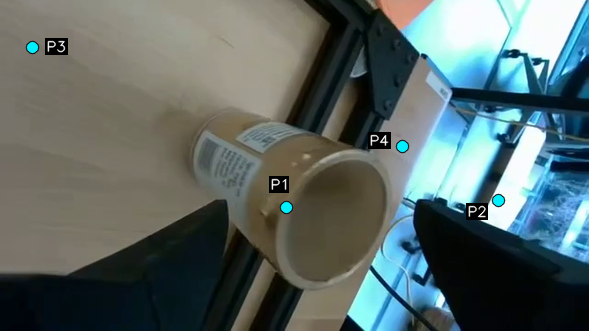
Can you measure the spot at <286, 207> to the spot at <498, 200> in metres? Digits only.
2.963

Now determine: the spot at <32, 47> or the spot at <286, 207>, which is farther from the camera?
spot at <32, 47>

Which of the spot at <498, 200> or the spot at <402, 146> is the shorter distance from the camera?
spot at <402, 146>

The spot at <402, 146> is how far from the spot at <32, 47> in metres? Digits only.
0.273

